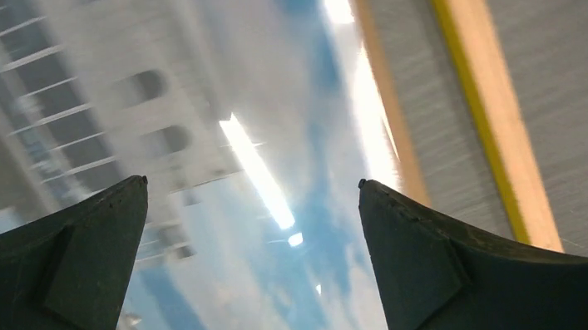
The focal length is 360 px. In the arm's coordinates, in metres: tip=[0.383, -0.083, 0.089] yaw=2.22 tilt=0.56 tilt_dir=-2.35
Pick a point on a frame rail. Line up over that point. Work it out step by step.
Frame rail: pixel (492, 105)
Where the gripper would land: (264, 134)
Offset right in the image ≈ 0.124 m
Offset up in the image ≈ 0.020 m
Image right, in the arm's axes = (cos(yaw), sin(yaw)) = (cos(2.22), sin(2.22)) = (-0.605, 0.797)
Image up, in the arm's axes = (-sin(yaw), cos(yaw)) = (-0.797, -0.605)
Move = offset right × image right + offset up × image up = 0.124 × (-0.605, 0.797) + 0.020 × (-0.797, -0.605) = (-0.091, 0.087) m
Goal = tip + move = (0.383, -0.083) + (-0.091, 0.087) = (0.292, 0.004) m
Length of the move = √((-0.091)² + 0.087²) = 0.126 m
Lined up already (within 0.02 m)? 0.126 ≥ 0.02, so no
